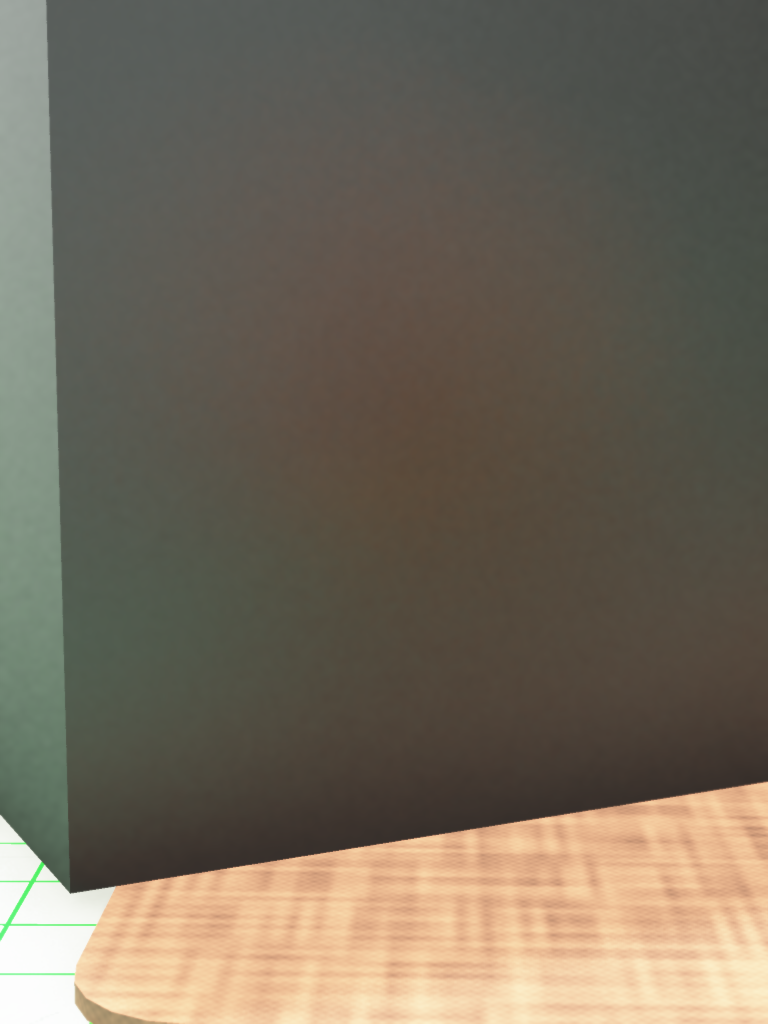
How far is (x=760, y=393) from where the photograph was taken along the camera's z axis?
25.8 centimetres

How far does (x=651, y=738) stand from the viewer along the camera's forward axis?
0.258 meters

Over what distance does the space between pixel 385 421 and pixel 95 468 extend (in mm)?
39

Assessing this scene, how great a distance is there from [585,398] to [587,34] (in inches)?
1.89

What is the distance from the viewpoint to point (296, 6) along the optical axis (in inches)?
8.65

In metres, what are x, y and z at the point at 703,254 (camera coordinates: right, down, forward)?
(0.044, -0.036, 0.250)

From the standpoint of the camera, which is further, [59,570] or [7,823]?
[7,823]

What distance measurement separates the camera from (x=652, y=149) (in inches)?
9.63

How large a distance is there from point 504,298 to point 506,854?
73mm

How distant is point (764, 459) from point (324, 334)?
7.2cm

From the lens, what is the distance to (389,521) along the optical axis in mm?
235

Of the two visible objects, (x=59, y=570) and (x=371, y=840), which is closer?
(x=59, y=570)

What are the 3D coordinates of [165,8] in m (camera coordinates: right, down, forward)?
(-0.026, -0.059, 0.213)

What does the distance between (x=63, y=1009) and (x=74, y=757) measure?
3.5 cm

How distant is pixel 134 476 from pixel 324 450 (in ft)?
0.083

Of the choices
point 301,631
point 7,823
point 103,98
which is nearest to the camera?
point 103,98

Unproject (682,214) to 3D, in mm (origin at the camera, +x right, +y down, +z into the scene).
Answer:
(41, -41, 248)

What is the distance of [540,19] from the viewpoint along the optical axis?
0.769 ft

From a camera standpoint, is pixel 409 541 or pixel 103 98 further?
pixel 409 541

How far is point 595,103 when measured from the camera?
0.787ft

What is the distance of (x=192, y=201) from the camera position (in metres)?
0.217

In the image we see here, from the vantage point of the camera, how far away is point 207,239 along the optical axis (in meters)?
0.219

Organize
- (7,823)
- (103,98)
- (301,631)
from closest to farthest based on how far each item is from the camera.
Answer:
(103,98) → (301,631) → (7,823)
